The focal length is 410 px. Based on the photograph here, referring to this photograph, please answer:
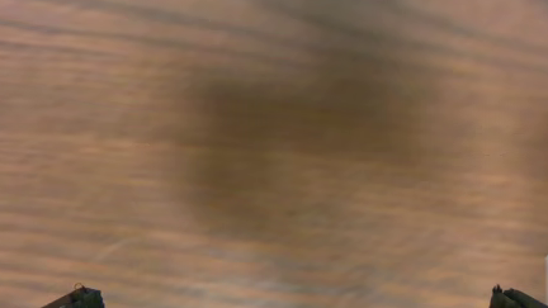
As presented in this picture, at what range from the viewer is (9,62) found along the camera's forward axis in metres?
0.245

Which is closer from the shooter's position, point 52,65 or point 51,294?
point 51,294

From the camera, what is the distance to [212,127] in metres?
0.232

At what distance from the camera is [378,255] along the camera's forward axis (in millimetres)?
213

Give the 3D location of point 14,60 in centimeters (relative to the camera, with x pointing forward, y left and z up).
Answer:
(24.5, 14.9, 5.4)

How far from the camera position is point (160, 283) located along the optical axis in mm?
214

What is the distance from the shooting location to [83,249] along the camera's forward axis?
22.0 centimetres

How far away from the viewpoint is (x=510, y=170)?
0.221m

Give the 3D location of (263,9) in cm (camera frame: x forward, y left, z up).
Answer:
(24.7, 0.6, 8.5)

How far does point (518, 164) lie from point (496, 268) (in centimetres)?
5.9

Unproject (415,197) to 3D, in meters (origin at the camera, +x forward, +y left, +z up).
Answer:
(0.219, -0.077, -0.023)

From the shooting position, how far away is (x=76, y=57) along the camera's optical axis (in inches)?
9.62

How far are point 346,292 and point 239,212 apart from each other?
0.070 m

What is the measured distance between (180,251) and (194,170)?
44 millimetres

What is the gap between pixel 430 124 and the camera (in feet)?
0.748

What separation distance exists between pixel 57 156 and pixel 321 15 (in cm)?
16.9

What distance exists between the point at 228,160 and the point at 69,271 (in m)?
0.101

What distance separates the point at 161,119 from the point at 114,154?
3.1 cm

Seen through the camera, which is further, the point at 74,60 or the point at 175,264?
the point at 74,60

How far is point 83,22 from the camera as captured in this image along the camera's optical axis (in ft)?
0.818
